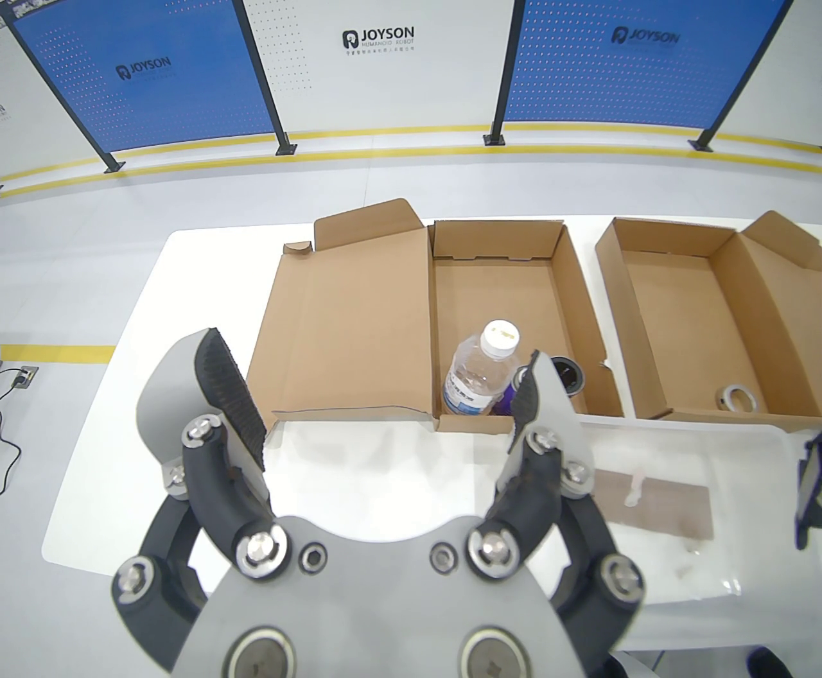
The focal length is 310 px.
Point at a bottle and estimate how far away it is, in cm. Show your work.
Location: (483, 366)
Edges: (456, 351), (508, 384)
Span in the image = sqrt((508 - 456)^2 + (384 - 351)^2) = 62 px
Actual span ≈ 5.9 cm
Distance from the camera = focal length * actual span / span in the image = 310 * 5.9 / 62 = 29.5 cm
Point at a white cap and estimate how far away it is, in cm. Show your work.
Location: (501, 335)
Edges: (490, 357), (508, 322)
Span in the image = sqrt((508 - 490)^2 + (357 - 322)^2) = 39 px
Actual span ≈ 3.4 cm
Distance from the camera = focal length * actual span / span in the image = 310 * 3.4 / 39 = 27.0 cm
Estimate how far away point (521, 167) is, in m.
1.93
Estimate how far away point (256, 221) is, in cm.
184.3
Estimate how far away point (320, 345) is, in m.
0.45
